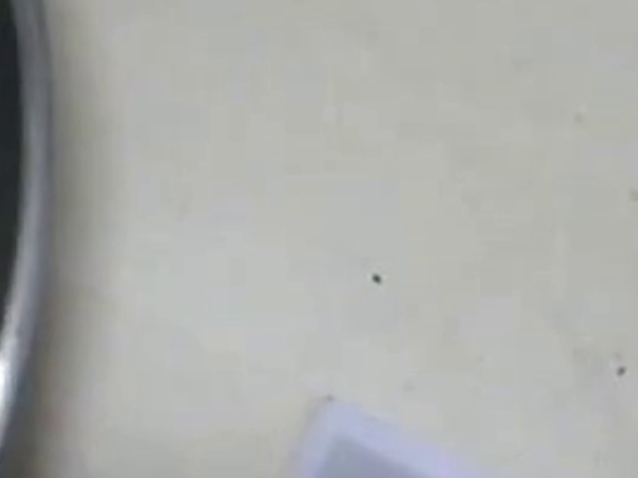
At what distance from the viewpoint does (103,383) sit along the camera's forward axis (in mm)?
157

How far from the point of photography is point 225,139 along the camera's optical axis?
6.63 inches

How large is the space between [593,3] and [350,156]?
0.043m

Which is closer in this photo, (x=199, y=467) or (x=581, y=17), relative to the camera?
(x=199, y=467)

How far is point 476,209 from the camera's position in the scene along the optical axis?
16.4cm

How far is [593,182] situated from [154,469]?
0.072m

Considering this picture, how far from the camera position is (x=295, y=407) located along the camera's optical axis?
0.156 m

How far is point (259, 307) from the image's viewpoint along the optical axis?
160 mm

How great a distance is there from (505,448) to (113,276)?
0.058 m

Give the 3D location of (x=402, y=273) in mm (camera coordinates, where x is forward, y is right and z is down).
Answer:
(162, 11, 5)

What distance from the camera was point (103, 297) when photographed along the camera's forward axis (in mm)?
161

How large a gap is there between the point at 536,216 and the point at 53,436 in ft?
0.237

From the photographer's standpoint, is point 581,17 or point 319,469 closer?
point 319,469

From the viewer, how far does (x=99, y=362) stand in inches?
6.23

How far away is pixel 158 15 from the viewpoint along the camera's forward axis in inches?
6.88

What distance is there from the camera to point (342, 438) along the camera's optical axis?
0.506 feet

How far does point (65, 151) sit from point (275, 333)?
0.131 ft

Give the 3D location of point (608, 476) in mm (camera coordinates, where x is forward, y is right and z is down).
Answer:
(152, 38, 31)

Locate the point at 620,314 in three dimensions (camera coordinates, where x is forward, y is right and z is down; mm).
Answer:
(159, 41, 10)

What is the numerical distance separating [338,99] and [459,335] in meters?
0.039
